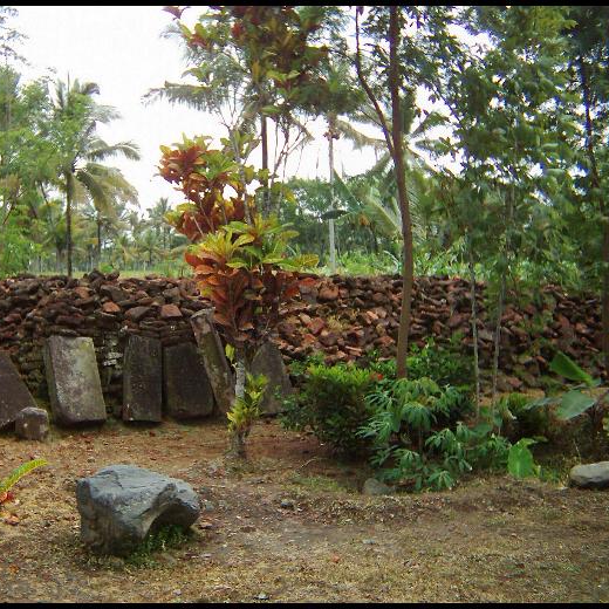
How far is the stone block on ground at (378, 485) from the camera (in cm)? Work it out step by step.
Edge pixels: (361, 489), (395, 489)
Physical span ≈ 24.6 cm
Span in the image = 395 - 361 = 34 px
Focal length ≈ 670 px
Depth = focal length · physical span / span in the image = 670 · 24.6 / 34 = 484.8 cm
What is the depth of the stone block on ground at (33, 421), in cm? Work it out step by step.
Edge pixels: (14, 423), (49, 423)
Physical span ≈ 31.5 cm
Span in the image = 49 - 14 = 35 px
Depth = focal length · physical span / span in the image = 670 · 31.5 / 35 = 603.0 cm
